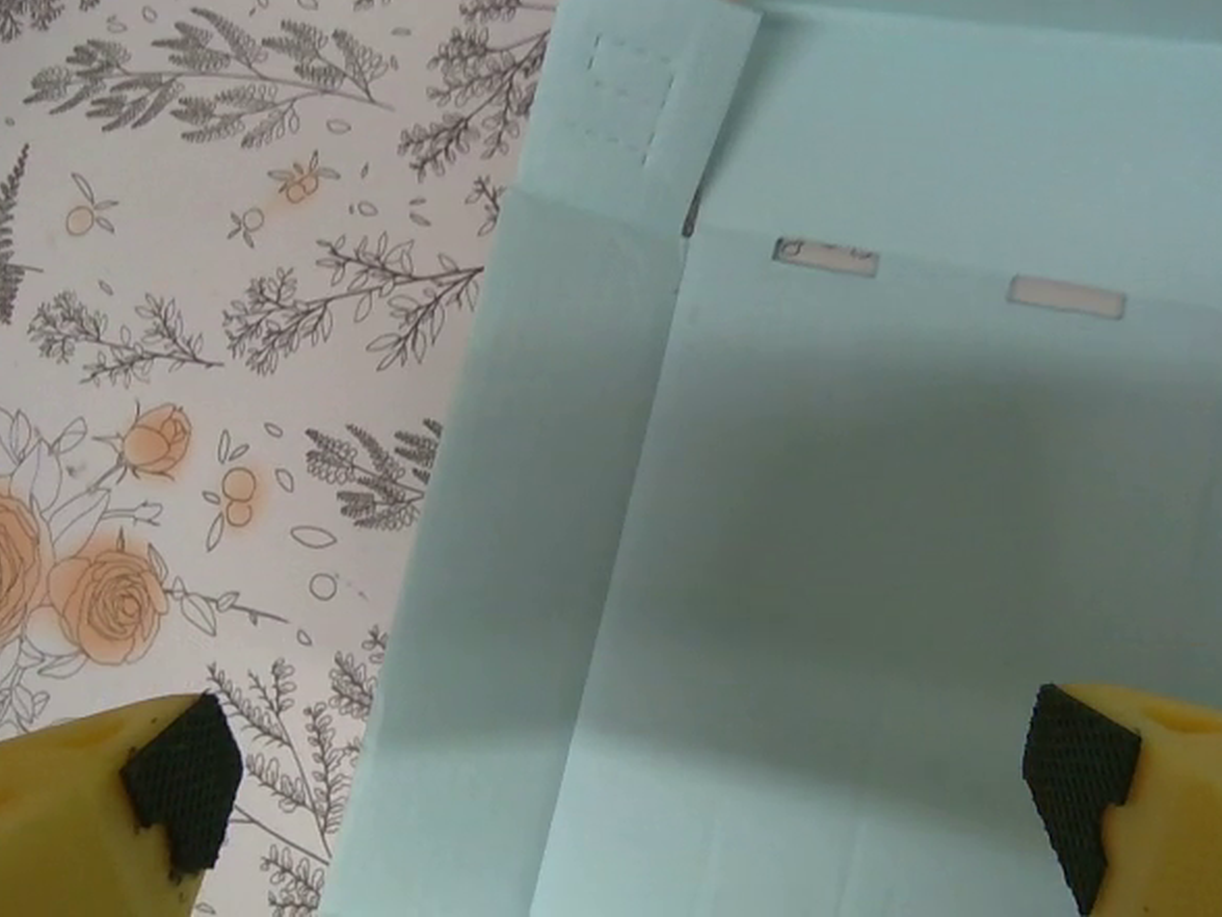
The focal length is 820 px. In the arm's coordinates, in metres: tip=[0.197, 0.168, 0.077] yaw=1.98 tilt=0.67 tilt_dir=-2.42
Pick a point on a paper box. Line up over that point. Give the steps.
Paper box: at (882, 454)
Spot straight below the gripper: (712, 664)
Gap right in the picture: about 0.034 m
Gap up in the picture: about 0.039 m
Picture right, in the arm's axes = (cos(yaw), sin(yaw)) = (cos(1.98), sin(1.98)) = (-0.398, 0.917)
Picture up, in the arm's axes = (-sin(yaw), cos(yaw)) = (-0.917, -0.398)
Move = gap right * picture right + gap up * picture up = 0.034 * (-0.398, 0.917) + 0.039 * (-0.917, -0.398) = (-0.049, 0.016) m
Goal = tip + move = (0.197, 0.168) + (-0.049, 0.016) = (0.148, 0.184) m
Length of the move = sqrt((-0.049)^2 + 0.016^2) = 0.052 m
Already lined up (within 0.02 m)? 0.052 >= 0.02, so no
